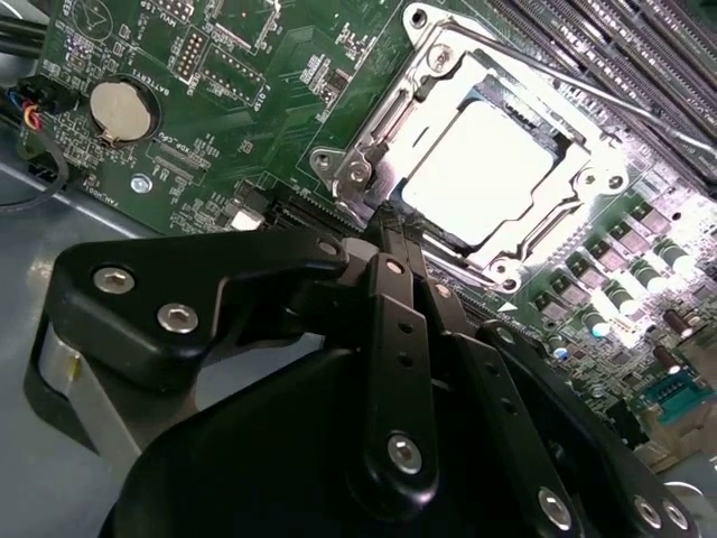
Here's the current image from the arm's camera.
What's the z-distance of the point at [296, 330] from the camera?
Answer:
approx. 10.9 cm
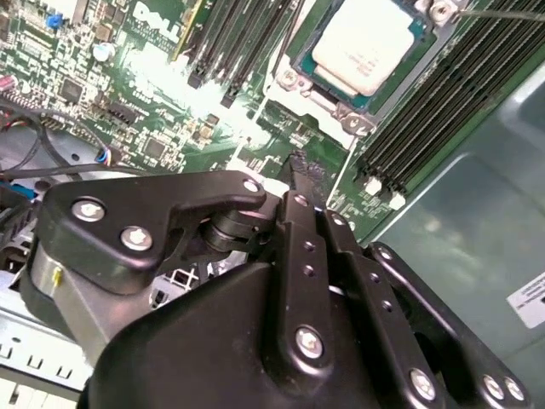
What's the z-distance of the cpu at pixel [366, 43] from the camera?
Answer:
approx. 17.8 cm
